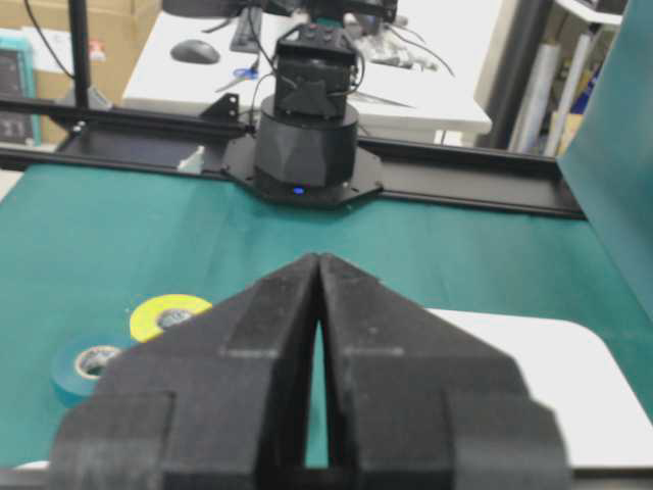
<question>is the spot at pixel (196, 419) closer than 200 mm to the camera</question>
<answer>Yes.</answer>
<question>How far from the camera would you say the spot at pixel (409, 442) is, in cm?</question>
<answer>The camera is 7.6 cm from the spot at pixel (409, 442).</answer>
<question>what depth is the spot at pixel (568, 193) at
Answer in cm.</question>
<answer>Looks like 89.2 cm.</answer>
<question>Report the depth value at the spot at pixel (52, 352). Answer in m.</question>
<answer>0.520 m or so.</answer>
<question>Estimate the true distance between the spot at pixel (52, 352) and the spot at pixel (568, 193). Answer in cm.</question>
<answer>roughly 67.8 cm</answer>
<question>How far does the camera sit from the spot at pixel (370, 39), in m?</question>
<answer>Somewhere near 1.522 m.</answer>
